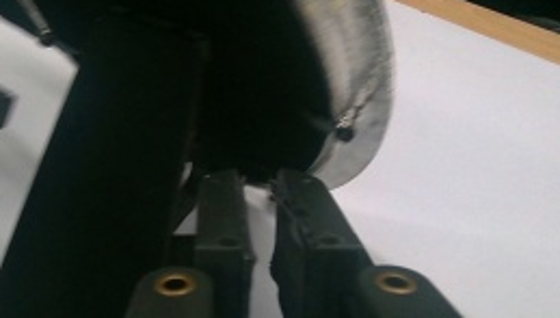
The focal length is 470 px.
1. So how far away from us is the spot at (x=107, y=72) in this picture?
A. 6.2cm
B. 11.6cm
B
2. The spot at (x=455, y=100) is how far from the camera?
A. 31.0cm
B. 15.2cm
A
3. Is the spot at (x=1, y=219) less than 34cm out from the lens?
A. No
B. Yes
B
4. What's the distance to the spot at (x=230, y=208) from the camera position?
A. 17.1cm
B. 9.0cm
B
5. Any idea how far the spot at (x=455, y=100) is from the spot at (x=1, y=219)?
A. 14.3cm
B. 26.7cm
B
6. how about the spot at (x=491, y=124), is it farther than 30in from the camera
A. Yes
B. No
B
